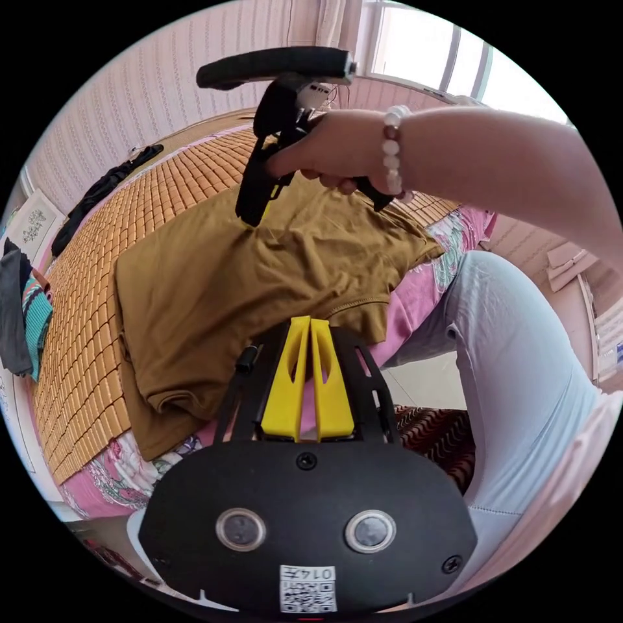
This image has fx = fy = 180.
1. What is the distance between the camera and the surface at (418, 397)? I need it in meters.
0.740 meters.
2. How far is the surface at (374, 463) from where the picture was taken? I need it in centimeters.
4.4 centimeters.
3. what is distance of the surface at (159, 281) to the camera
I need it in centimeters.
20.3 centimeters.
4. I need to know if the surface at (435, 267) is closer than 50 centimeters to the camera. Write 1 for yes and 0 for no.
1
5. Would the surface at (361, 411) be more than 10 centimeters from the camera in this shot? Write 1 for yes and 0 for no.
0
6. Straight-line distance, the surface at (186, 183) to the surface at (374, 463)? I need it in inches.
23.2 inches.
